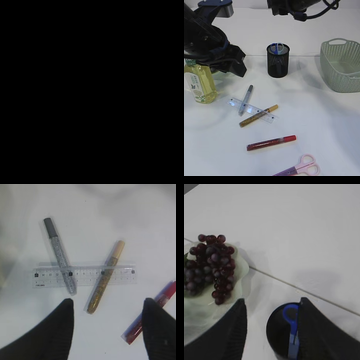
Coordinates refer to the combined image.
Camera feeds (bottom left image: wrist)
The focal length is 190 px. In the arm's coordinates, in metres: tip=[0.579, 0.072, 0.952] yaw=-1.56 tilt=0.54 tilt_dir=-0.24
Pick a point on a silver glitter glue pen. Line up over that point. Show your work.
Silver glitter glue pen: at (59, 261)
Where the gripper would land: (89, 298)
Offset right in the picture ≈ -0.048 m
Offset up in the picture ≈ 0.058 m
Picture right, in the arm's axes = (cos(yaw), sin(yaw)) = (cos(-1.56), sin(-1.56)) = (0.011, -1.000)
Picture up, in the arm's axes = (-sin(yaw), cos(yaw)) = (1.000, 0.011)
Move = offset right × picture right + offset up × picture up = -0.048 × (0.011, -1.000) + 0.058 × (1.000, 0.011) = (0.057, 0.049) m
Goal = tip + move = (0.579, 0.072) + (0.057, 0.049) = (0.636, 0.121) m
Distance to move = √(0.057² + 0.049²) = 0.075 m
Lined up to begin with (within 0.02 m)? 0.075 ≥ 0.02, so no
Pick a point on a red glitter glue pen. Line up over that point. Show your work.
Red glitter glue pen: at (136, 330)
Where the gripper would land: (89, 298)
Offset right in the picture ≈ 0.075 m
Offset up in the picture ≈ -0.048 m
Picture right, in the arm's axes = (cos(yaw), sin(yaw)) = (cos(-1.56), sin(-1.56)) = (0.011, -1.000)
Picture up, in the arm's axes = (-sin(yaw), cos(yaw)) = (1.000, 0.011)
Move = offset right × picture right + offset up × picture up = 0.075 × (0.011, -1.000) + (-0.048) × (1.000, 0.011) = (-0.047, -0.076) m
Goal = tip + move = (0.579, 0.072) + (-0.047, -0.076) = (0.532, -0.004) m
Distance to move = √((-0.047)² + (-0.076)²) = 0.089 m
Lined up to begin with (within 0.02 m)? 0.089 ≥ 0.02, so no
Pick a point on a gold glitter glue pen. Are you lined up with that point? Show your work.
Gold glitter glue pen: at (105, 277)
Where the gripper would land: (89, 298)
Offset right in the picture ≈ 0.025 m
Offset up in the picture ≈ 0.035 m
Picture right, in the arm's axes = (cos(yaw), sin(yaw)) = (cos(-1.56), sin(-1.56)) = (0.011, -1.000)
Picture up, in the arm's axes = (-sin(yaw), cos(yaw)) = (1.000, 0.011)
Move = offset right × picture right + offset up × picture up = 0.025 × (0.011, -1.000) + 0.035 × (1.000, 0.011) = (0.035, -0.025) m
Goal = tip + move = (0.579, 0.072) + (0.035, -0.025) = (0.614, 0.047) m
Distance to move = √(0.035² + (-0.025)²) = 0.043 m
Lined up (within 0.02 m)? 0.043 ≥ 0.02, so no
